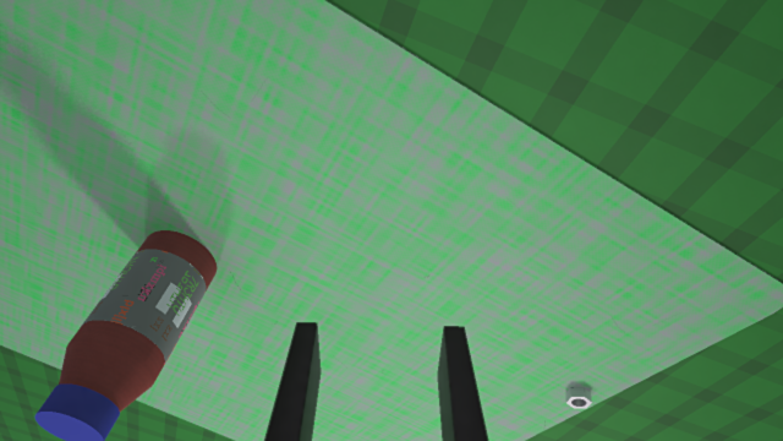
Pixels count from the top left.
The lateral correction needed for the nut at (579, 397) is to the right.
The lateral move that lines the hand up with the bottle at (127, 336) is 12 cm left.
The surface at (664, 297) lies to the gripper's right.
Measured sideways from the fingers, the position of the surface at (618, 179) is 10 cm right.
To center on the surface at (693, 210), the arm must translate right.
For the fingertips to be even with the surface at (618, 179), the arm must advance 10 cm.
